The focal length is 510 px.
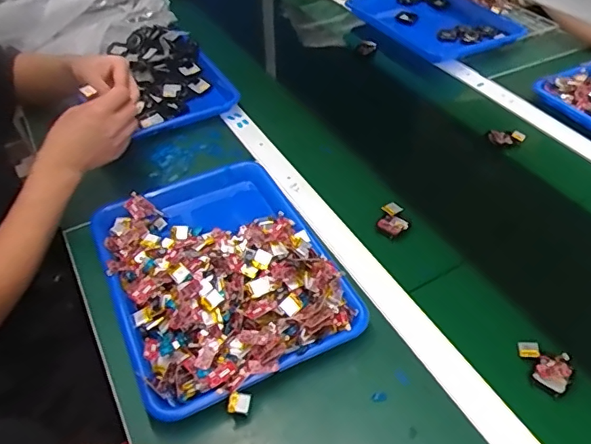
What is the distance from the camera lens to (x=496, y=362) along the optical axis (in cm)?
54.6

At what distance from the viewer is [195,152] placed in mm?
809

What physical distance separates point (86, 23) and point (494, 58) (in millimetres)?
788

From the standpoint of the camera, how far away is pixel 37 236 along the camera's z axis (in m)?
0.652

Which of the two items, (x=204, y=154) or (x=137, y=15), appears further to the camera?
(x=137, y=15)

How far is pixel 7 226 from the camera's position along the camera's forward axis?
0.613 m

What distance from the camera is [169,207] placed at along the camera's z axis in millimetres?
716

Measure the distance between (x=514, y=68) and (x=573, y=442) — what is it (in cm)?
70.5

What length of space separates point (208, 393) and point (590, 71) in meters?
0.817

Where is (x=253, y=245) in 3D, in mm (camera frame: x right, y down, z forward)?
(-49, 27, 599)

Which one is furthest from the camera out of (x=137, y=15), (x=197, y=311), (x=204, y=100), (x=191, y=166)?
(x=137, y=15)

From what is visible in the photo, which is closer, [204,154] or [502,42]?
[204,154]

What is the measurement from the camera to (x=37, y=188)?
2.038ft

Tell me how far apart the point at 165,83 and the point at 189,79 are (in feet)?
0.147

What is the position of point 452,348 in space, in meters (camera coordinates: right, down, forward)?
(0.177, 0.143, 0.579)

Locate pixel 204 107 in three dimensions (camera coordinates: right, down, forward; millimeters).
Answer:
(-151, -191, 856)

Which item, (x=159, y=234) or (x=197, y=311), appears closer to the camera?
(x=197, y=311)

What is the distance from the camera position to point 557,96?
842 mm

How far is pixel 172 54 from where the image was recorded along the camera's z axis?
96.0cm

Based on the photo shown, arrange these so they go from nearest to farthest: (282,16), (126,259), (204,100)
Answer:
(126,259) → (204,100) → (282,16)

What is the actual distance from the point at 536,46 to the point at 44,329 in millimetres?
1017

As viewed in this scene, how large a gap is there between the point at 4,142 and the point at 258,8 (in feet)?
2.759

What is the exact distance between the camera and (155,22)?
1.030m
